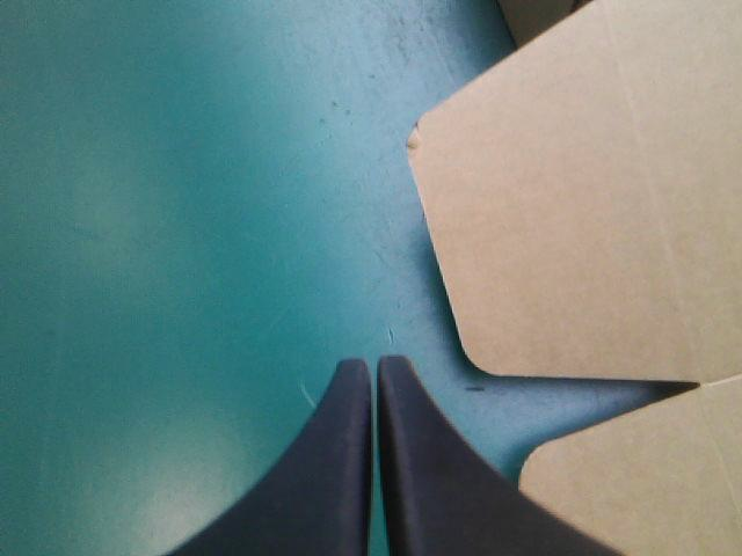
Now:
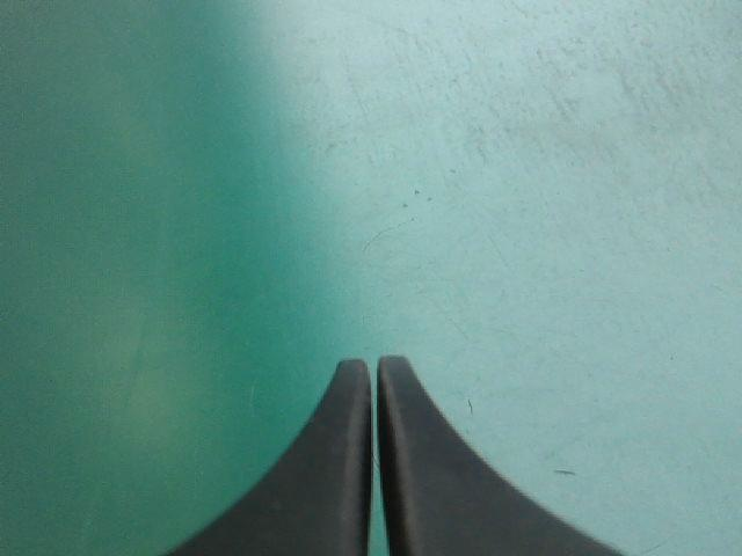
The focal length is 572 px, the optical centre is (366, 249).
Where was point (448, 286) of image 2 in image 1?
[368, 212]
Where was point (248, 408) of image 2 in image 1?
[181, 352]
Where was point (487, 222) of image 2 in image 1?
[408, 137]
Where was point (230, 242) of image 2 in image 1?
[140, 175]
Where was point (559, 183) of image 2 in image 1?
hidden
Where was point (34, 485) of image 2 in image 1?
out of view
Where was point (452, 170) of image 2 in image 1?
[371, 75]
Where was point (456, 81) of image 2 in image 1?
out of view
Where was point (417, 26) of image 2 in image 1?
out of view
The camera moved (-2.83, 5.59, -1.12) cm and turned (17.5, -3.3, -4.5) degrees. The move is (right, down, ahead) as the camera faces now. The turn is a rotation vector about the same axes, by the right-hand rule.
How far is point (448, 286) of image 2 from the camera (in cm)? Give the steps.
In image 1: (368, 212)
Lens distortion: small
With the camera's turn undone = (368, 212) rotated by (-17.5, 3.3, 4.5) degrees = (398, 391)
Shift in y = 391 - 286 = 105 px
Pixels from centre = 391 - 249 = 142 px
Depth = (focal length · move down - pixels from centre · move ahead) / shift = (572 · 5.59 - 142 · (-1.12)) / 105 = (3197.48 - (-159.04)) / 105 = 3356.52 / 105 = 32.0 cm
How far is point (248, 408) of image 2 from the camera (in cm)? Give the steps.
In image 1: (181, 352)
Lens distortion: small
With the camera's turn undone = (181, 352) rotated by (-17.5, 3.3, 4.5) degrees = (184, 530)
Shift in y = 530 - 408 = 122 px
Pixels from centre = 530 - 249 = 281 px
Depth = (focal length · move down - pixels from centre · move ahead) / shift = (572 · 5.59 - 281 · (-1.12)) / 122 = (3197.48 - (-314.72)) / 122 = 3512.2 / 122 = 28.8 cm
